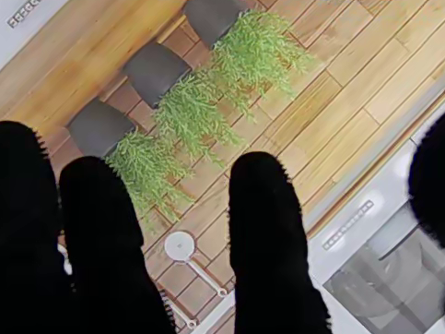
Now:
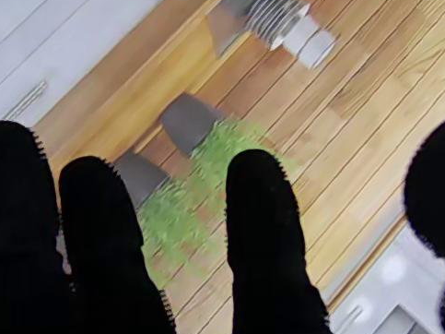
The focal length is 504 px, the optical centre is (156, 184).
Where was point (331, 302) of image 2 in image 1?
[343, 194]
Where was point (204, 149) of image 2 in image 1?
[227, 41]
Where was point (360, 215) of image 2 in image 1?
[379, 113]
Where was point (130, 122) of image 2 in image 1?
[153, 11]
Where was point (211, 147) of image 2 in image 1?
[234, 39]
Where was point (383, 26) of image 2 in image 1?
out of view
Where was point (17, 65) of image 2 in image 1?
out of view
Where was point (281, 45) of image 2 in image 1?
out of view
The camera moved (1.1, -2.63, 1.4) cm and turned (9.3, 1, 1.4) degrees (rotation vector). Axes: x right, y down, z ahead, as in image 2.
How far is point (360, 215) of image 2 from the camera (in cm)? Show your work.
In image 1: (379, 113)
Lens distortion: small
Corrected for the turn = (379, 113) rotated by (-9.3, -1, -1.4) degrees = (366, 190)
Parallax in y = 190 - 215 = -25 px
Pixels from centre = 190 - 184 = 6 px
Depth = (focal length · move down - pixels from centre · move ahead) / parallax = (504 · (-2.63) - 6 · 1.4) / (-25) = (-1325.52 - 8.4) / (-25) = -1333.92 / (-25) = 53.4 cm
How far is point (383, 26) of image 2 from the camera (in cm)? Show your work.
In image 1: out of view, so can't triangulate
Depth by eye ≈ 55.2 cm
